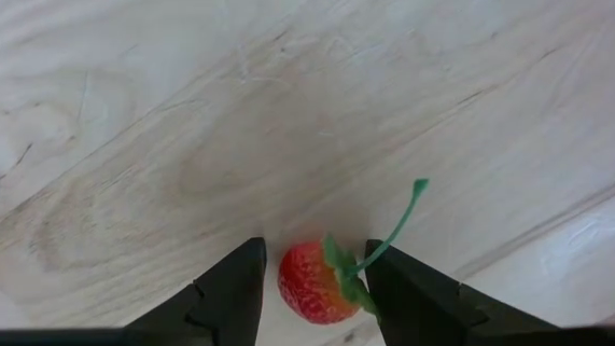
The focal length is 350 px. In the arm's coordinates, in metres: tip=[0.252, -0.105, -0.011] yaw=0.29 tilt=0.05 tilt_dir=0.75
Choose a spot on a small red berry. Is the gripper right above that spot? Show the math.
Small red berry: at (315, 282)
Spot straight below the gripper: (316, 257)
Gap right in the picture ≈ -0.002 m
Gap up in the picture ≈ -0.003 m
Picture right, in the arm's axes = (cos(yaw), sin(yaw)) = (cos(0.29), sin(0.29)) = (0.958, 0.286)
Picture up, in the arm's axes = (-sin(yaw), cos(yaw)) = (-0.286, 0.958)
Move = gap right × picture right + gap up × picture up = -0.002 × (0.958, 0.286) + (-0.003) × (-0.286, 0.958) = (-0.001, -0.003) m
Goal = tip + move = (0.252, -0.105) + (-0.001, -0.003) = (0.251, -0.108) m
Distance to move = √((-0.001)² + (-0.003)²) = 0.003 m
Lined up (within 0.02 m)? 0.003 < 0.02, so yes
